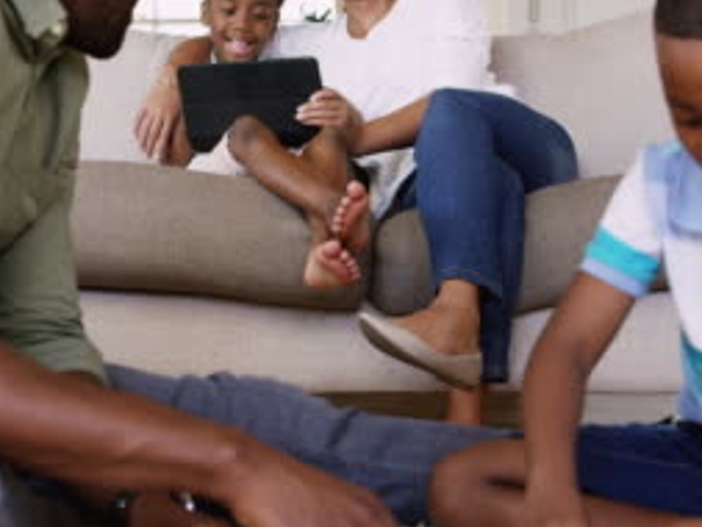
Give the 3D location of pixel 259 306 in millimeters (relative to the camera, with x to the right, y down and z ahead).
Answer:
(-156, 73, 2483)

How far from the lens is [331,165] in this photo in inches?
96.2

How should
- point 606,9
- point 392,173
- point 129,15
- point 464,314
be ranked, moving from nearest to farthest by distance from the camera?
point 129,15
point 464,314
point 392,173
point 606,9

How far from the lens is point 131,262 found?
2.40 meters

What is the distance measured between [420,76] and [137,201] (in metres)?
0.62

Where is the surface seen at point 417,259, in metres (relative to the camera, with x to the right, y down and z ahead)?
(0.11, -0.01, 2.39)

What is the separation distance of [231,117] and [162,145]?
0.27 metres

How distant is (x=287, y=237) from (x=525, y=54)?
1021 millimetres

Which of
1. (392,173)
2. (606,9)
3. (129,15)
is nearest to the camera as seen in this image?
(129,15)

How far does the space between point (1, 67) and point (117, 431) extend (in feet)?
1.08

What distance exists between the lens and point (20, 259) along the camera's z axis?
138 centimetres

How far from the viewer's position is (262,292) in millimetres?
2418

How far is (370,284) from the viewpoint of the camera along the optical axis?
242 centimetres

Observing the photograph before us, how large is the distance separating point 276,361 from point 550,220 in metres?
0.51

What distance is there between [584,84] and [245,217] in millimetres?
1032

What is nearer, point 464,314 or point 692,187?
point 692,187

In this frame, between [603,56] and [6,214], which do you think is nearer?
[6,214]

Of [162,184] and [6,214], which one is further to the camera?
[162,184]

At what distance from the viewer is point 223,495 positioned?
0.96 meters

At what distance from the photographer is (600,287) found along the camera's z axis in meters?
1.32

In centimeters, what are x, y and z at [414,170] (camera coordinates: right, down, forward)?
(11, -16, 254)

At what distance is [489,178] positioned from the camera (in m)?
2.30

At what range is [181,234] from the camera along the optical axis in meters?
2.39
